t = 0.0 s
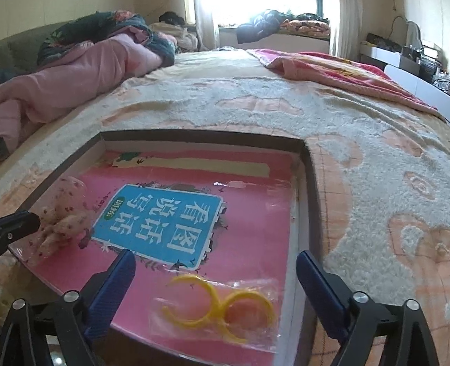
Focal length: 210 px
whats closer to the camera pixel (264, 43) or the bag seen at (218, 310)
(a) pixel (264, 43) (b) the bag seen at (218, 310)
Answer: b
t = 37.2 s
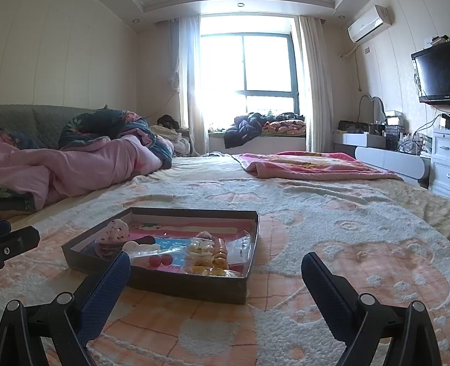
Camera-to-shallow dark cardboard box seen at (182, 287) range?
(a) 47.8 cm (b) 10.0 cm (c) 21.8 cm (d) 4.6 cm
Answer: c
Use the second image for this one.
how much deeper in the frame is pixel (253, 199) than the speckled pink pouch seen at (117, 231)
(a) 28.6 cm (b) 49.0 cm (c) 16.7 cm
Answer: a
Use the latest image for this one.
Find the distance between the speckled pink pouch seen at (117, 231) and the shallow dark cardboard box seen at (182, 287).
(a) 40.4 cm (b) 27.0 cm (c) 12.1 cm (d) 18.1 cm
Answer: d
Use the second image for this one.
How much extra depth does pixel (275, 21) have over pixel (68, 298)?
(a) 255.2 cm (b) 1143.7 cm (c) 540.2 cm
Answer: a
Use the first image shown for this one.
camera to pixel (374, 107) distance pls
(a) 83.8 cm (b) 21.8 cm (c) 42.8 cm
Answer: c
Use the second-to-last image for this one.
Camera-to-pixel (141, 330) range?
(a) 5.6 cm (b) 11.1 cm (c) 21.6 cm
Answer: b
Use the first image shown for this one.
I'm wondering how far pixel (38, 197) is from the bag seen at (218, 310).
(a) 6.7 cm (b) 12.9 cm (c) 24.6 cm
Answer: c
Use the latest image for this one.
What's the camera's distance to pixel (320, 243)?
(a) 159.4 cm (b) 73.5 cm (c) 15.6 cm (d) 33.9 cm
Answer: d
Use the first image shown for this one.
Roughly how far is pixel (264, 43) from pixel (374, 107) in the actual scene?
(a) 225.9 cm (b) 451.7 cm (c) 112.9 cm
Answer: a
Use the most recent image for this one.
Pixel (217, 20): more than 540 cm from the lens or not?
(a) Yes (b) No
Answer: b
